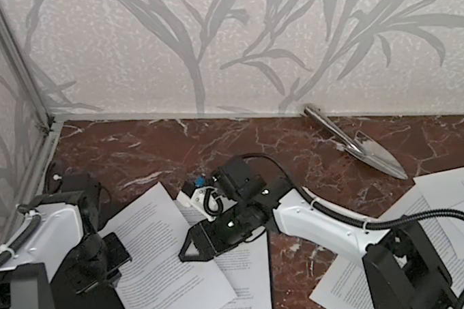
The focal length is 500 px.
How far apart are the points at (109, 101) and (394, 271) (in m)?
0.88
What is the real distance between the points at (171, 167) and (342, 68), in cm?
46.1
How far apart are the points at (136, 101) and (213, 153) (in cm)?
24.8
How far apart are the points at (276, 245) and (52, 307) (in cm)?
56.6
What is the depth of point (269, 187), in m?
0.79
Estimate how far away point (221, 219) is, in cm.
88.0
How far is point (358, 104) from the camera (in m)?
1.26
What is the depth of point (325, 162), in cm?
115.7
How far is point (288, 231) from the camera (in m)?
0.76
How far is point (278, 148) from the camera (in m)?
1.18
